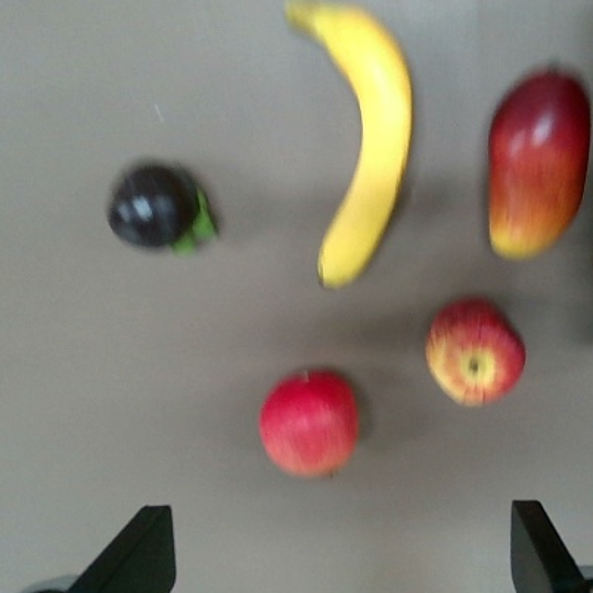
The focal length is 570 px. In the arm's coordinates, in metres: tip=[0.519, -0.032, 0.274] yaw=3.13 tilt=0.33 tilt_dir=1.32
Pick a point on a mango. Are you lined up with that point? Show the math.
Mango: pixel (537, 164)
Where the gripper would land: (397, 233)
Offset right in the image ~ 0.088 m
Offset up in the image ~ 0.060 m
Image right, in the arm's axes = (cos(yaw), sin(yaw)) = (cos(3.13), sin(3.13)) = (-1.000, 0.012)
Image up, in the arm's axes = (-sin(yaw), cos(yaw)) = (-0.012, -1.000)
Move = offset right * image right + offset up * image up = 0.088 * (-1.000, 0.012) + 0.060 * (-0.012, -1.000) = (-0.089, -0.059) m
Target = tip + move = (0.519, -0.032) + (-0.089, -0.059) = (0.430, -0.091) m
Length of the move = sqrt((-0.089)**2 + (-0.059)**2) = 0.107 m
Lined up (within 0.02 m)? 0.107 >= 0.02, so no
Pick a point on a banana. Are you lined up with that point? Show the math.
Banana: pixel (368, 133)
Where the gripper would land: (397, 233)
Offset right in the image ~ -0.017 m
Offset up in the image ~ 0.076 m
Image right, in the arm's axes = (cos(yaw), sin(yaw)) = (cos(3.13), sin(3.13)) = (-1.000, 0.012)
Image up, in the arm's axes = (-sin(yaw), cos(yaw)) = (-0.012, -1.000)
Move = offset right * image right + offset up * image up = -0.017 * (-1.000, 0.012) + 0.076 * (-0.012, -1.000) = (0.016, -0.076) m
Target = tip + move = (0.519, -0.032) + (0.016, -0.076) = (0.535, -0.108) m
Length of the move = sqrt(0.016**2 + (-0.076)**2) = 0.078 m
Lined up (within 0.02 m)? 0.078 >= 0.02, so no
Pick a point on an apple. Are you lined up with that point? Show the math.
Apple: pixel (474, 353)
Where the gripper would land: (397, 233)
Offset right in the image ~ 0.055 m
Offset up in the image ~ -0.065 m
Image right, in the arm's axes = (cos(yaw), sin(yaw)) = (cos(3.13), sin(3.13)) = (-1.000, 0.012)
Image up, in the arm's axes = (-sin(yaw), cos(yaw)) = (-0.012, -1.000)
Move = offset right * image right + offset up * image up = 0.055 * (-1.000, 0.012) + (-0.065) * (-0.012, -1.000) = (-0.054, 0.066) m
Target = tip + move = (0.519, -0.032) + (-0.054, 0.066) = (0.465, 0.034) m
Length of the move = sqrt((-0.054)**2 + 0.066**2) = 0.085 m
Lined up (within 0.02 m)? 0.085 >= 0.02, so no
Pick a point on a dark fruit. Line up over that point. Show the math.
Dark fruit: pixel (154, 207)
Where the gripper would land: (397, 233)
Offset right in the image ~ -0.158 m
Offset up in the image ~ 0.033 m
Image right, in the arm's axes = (cos(yaw), sin(yaw)) = (cos(3.13), sin(3.13)) = (-1.000, 0.012)
Image up, in the arm's axes = (-sin(yaw), cos(yaw)) = (-0.012, -1.000)
Move = offset right * image right + offset up * image up = -0.158 * (-1.000, 0.012) + 0.033 * (-0.012, -1.000) = (0.158, -0.035) m
Target = tip + move = (0.519, -0.032) + (0.158, -0.035) = (0.677, -0.067) m
Length of the move = sqrt(0.158**2 + (-0.035)**2) = 0.162 m
Lined up to begin with (within 0.02 m)? 0.162 >= 0.02, so no
